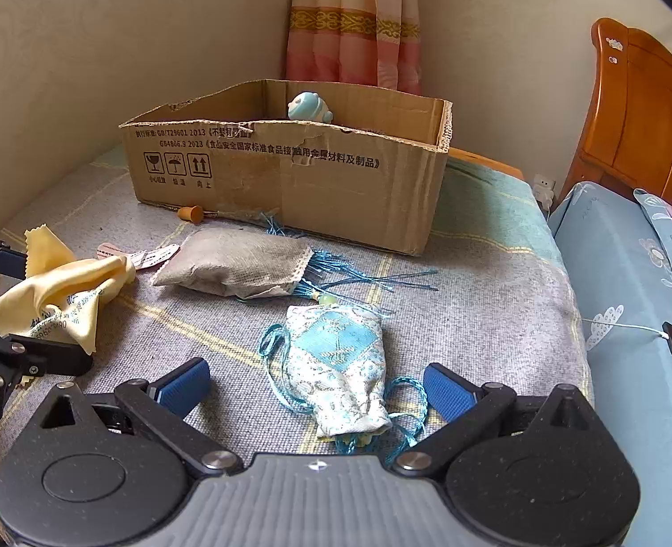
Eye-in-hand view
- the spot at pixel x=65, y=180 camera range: 31.2 cm.
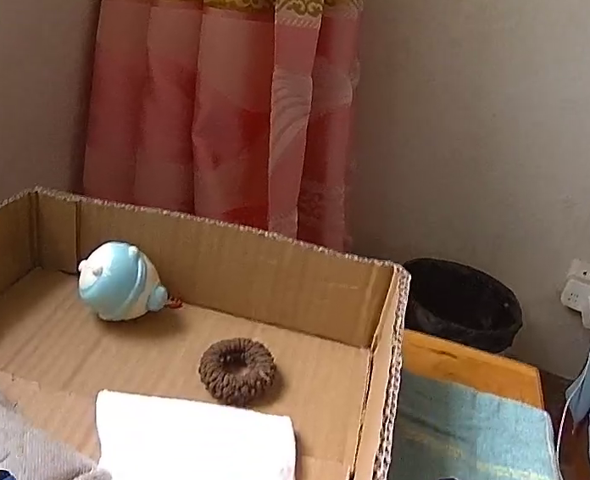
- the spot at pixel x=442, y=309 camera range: 120.6 cm.
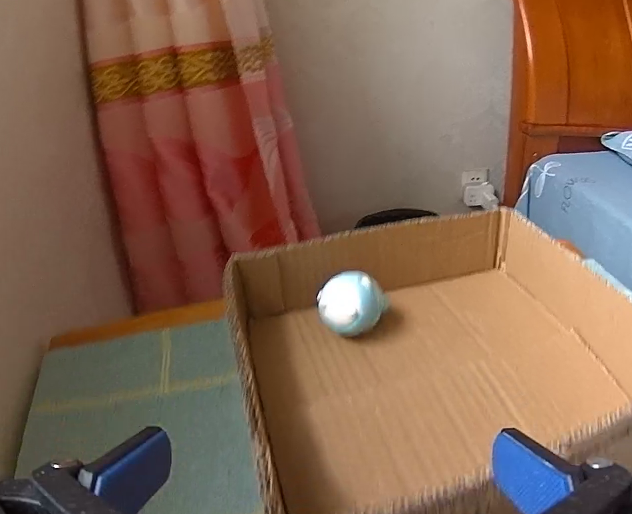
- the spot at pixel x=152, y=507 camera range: 26.4 cm.
